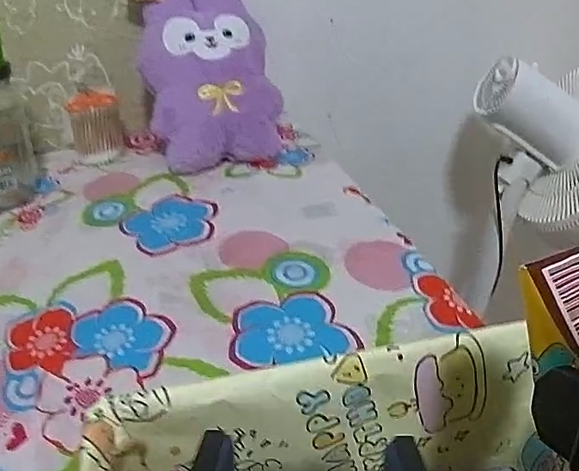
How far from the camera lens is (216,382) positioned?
0.166m

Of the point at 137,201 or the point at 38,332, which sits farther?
the point at 137,201

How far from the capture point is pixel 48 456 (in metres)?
0.247

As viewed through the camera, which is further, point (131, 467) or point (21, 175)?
point (21, 175)

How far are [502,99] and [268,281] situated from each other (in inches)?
16.25

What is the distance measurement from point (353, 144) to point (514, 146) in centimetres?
22.7

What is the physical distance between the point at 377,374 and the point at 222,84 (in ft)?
1.316

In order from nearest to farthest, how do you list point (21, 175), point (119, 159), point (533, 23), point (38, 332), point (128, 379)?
point (128, 379) → point (38, 332) → point (21, 175) → point (119, 159) → point (533, 23)

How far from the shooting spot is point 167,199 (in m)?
0.479

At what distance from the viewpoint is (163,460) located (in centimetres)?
17.2

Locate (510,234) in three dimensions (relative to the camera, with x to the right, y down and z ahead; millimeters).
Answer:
(321, -8, 726)

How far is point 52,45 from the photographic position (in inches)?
21.54

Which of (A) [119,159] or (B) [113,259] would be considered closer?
(B) [113,259]

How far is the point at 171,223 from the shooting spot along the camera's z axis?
444 mm

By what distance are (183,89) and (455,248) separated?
0.612 meters

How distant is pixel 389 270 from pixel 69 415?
243 mm

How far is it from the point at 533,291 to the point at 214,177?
1.398 ft

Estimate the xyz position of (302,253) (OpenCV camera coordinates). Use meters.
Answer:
(0.010, 0.013, 0.406)

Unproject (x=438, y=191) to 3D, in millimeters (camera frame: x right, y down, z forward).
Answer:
(244, -76, 847)

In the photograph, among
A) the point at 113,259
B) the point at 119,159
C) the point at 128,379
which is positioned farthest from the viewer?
the point at 119,159

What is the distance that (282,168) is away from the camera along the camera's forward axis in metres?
0.532

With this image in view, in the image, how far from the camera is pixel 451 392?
18.9cm

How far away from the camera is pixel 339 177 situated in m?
0.517
